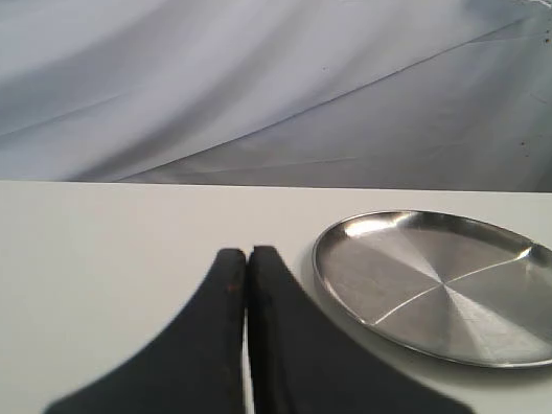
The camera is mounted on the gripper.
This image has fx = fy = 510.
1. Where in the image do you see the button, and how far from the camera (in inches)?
Not in this picture
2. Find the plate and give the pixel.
(x=450, y=285)
